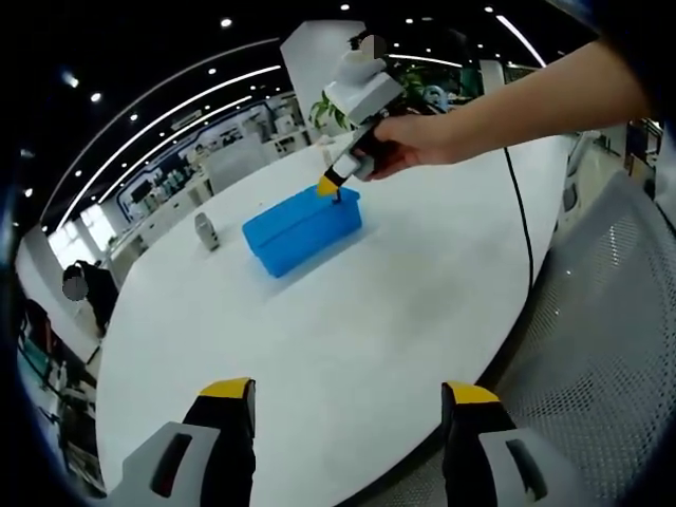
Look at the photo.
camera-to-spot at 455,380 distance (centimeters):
15.1
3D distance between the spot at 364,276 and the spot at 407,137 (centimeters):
16.1
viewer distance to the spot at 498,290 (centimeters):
19.6
